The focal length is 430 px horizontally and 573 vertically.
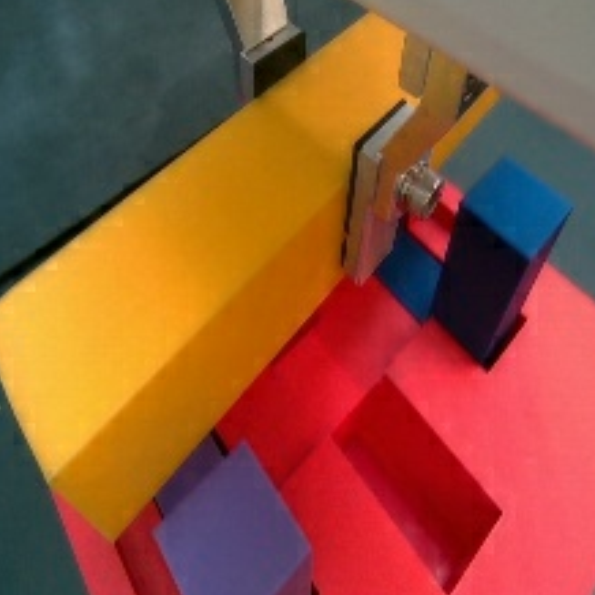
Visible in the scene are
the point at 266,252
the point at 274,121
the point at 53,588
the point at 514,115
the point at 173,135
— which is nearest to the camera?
the point at 266,252

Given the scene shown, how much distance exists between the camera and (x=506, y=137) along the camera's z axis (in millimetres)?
351

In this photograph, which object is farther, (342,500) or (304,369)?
(304,369)

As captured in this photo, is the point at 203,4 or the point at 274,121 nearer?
the point at 274,121

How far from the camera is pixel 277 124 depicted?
0.123 m

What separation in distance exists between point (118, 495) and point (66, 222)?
0.252 meters

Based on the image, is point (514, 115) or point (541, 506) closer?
point (541, 506)

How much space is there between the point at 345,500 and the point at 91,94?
27.8 cm

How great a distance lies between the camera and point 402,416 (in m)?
0.194

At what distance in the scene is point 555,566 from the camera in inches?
6.15

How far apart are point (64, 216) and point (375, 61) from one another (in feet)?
0.836

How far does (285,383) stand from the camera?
0.203 m

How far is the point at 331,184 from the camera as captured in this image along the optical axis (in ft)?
0.373

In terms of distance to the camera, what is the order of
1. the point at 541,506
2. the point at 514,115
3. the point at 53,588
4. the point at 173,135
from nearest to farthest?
the point at 541,506 → the point at 53,588 → the point at 173,135 → the point at 514,115

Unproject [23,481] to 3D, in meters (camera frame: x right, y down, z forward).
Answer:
(-0.148, 0.075, 0.226)

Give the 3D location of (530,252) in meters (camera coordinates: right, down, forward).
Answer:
(0.082, -0.012, 0.152)

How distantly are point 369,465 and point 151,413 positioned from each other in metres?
0.152

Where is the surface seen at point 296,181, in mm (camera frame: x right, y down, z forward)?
(0, -23, 114)

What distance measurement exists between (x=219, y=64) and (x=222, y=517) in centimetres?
30.8

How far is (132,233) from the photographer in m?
0.104

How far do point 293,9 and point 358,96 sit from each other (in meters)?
0.292

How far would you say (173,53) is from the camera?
33.3 centimetres

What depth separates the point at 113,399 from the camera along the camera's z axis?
0.084 meters
